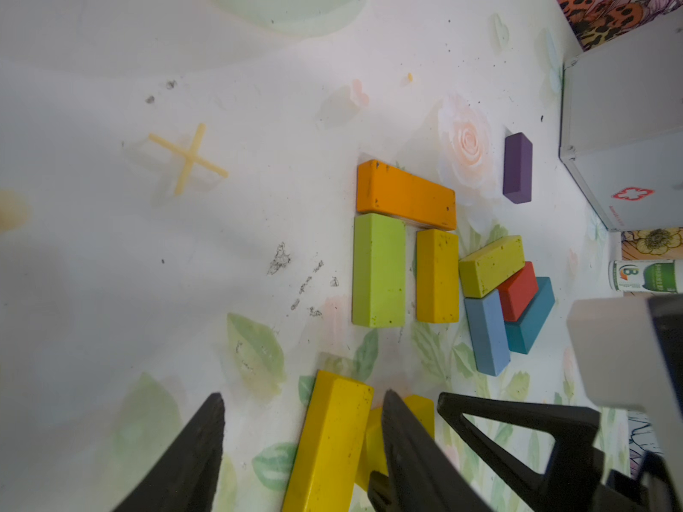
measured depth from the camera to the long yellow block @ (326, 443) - 14 cm
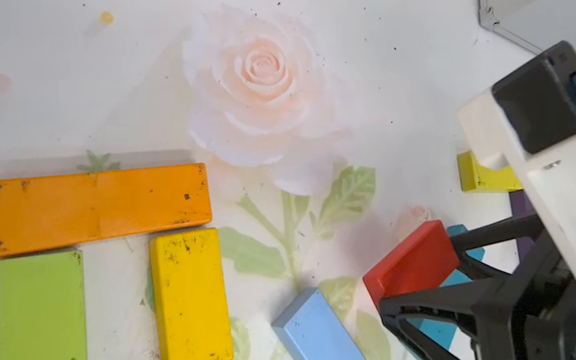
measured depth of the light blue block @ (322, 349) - 25 cm
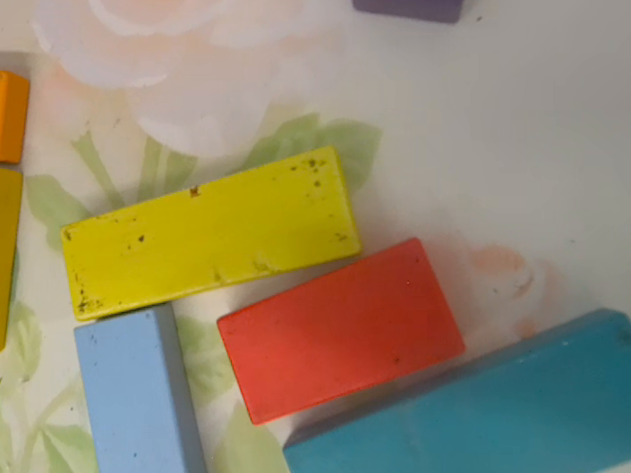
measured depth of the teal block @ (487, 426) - 16 cm
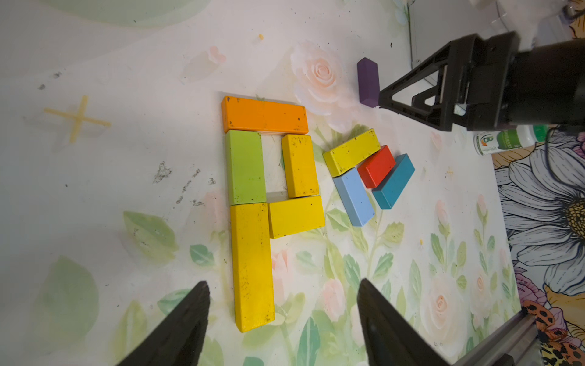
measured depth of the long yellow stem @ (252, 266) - 17 cm
